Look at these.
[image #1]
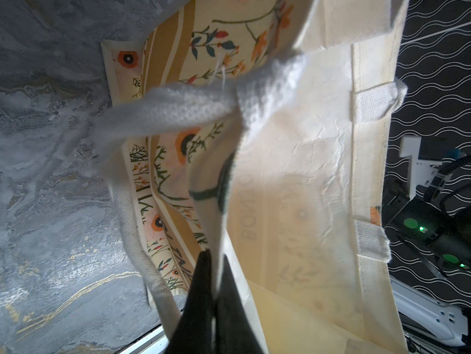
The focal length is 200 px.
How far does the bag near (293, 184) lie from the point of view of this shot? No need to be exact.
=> Relative to the camera, the bag near (293, 184) sits at a depth of 28cm.
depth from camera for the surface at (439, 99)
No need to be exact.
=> Relative to the camera, the surface at (439, 99) sits at a depth of 60cm.
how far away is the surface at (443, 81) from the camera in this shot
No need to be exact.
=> From the lens, the surface at (443, 81) is about 59cm away.
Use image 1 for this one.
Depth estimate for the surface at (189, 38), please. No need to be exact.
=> The surface at (189, 38) appears at a camera distance of 14cm.
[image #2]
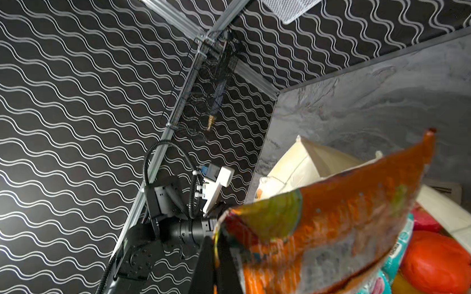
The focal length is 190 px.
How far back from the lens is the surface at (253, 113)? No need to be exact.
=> The surface at (253, 113) lies at roughly 90cm from the camera.
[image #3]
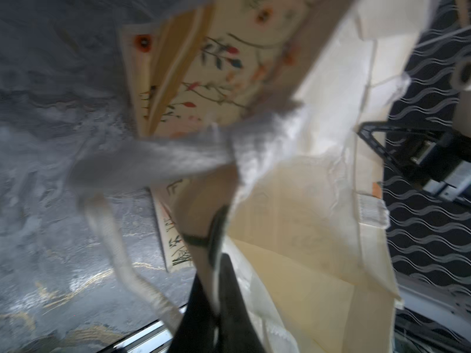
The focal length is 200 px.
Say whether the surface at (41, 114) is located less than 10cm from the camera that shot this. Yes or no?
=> No.
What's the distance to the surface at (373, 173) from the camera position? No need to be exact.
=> The camera's distance to the surface at (373, 173) comes out to 28cm.
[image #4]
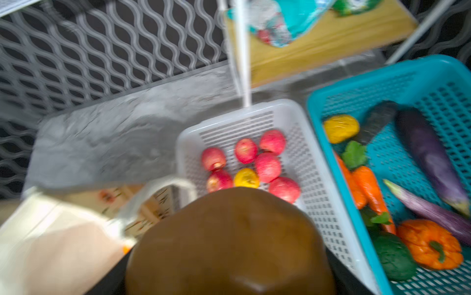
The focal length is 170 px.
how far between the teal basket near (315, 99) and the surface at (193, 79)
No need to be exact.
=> distance from the teal basket near (315, 99) to the surface at (193, 79) is roughly 37cm
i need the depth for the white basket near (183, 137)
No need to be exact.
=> The camera depth at the white basket near (183, 137) is 35cm.
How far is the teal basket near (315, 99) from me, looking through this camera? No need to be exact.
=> The camera depth at the teal basket near (315, 99) is 32cm.
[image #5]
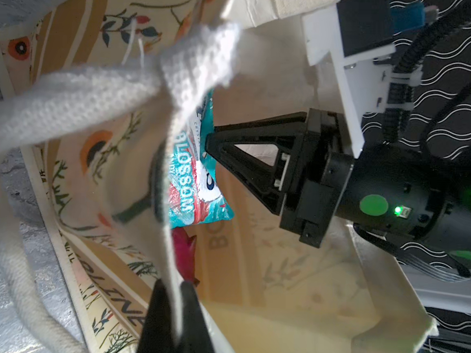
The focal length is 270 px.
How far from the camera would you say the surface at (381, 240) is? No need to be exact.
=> The surface at (381, 240) lies at roughly 21cm from the camera.
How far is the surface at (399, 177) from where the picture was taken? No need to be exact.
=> The camera sees the surface at (399, 177) at a depth of 19cm.
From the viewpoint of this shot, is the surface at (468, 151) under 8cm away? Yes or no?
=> No.
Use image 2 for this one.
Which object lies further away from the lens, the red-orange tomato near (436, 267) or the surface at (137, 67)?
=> For the red-orange tomato near (436, 267) versus the surface at (137, 67), the deeper object is the surface at (137, 67).
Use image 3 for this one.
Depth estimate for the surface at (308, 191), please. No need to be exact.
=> In camera coordinates, the surface at (308, 191) has a depth of 29cm.
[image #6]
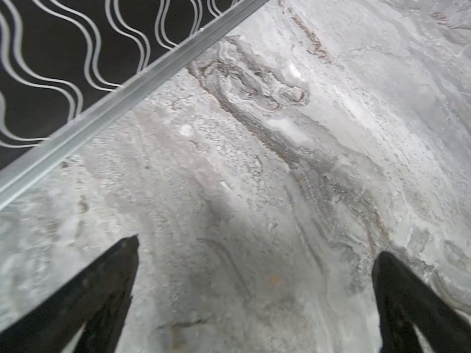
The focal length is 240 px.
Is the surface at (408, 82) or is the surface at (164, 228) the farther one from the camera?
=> Between the surface at (408, 82) and the surface at (164, 228), the one lying at greater depth is the surface at (408, 82).
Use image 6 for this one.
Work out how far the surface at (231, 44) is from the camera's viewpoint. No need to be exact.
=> The picture puts the surface at (231, 44) at a depth of 28cm.
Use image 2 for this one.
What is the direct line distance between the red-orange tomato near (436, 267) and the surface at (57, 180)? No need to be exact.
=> As the crow flies, the red-orange tomato near (436, 267) to the surface at (57, 180) is 79cm.
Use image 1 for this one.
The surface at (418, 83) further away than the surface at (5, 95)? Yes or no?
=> Yes.
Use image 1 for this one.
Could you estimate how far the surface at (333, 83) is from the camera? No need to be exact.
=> The depth of the surface at (333, 83) is 21cm.
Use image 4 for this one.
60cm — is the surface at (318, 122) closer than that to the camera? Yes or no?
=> Yes.
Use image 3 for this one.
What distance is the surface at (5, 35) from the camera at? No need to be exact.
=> The distance from the camera to the surface at (5, 35) is 23cm.
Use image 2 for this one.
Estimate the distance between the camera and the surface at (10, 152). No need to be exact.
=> The camera sees the surface at (10, 152) at a depth of 43cm.
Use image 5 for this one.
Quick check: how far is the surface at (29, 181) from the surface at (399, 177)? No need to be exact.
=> The real-world distance between the surface at (29, 181) and the surface at (399, 177) is approximately 32cm.
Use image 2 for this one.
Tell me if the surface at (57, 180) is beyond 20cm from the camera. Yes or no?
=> Yes.
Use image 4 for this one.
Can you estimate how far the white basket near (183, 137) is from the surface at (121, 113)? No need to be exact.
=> The Euclidean distance from the surface at (121, 113) to the white basket near (183, 137) measures 33cm.
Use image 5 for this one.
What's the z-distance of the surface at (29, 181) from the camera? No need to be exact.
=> Relative to the camera, the surface at (29, 181) sits at a depth of 25cm.
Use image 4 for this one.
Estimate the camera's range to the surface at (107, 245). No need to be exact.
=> The surface at (107, 245) sits 35cm from the camera.
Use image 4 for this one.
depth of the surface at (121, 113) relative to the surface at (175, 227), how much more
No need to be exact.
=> The depth of the surface at (121, 113) exceeds that of the surface at (175, 227) by 48cm.
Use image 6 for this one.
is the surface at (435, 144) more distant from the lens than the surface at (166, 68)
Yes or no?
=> No.
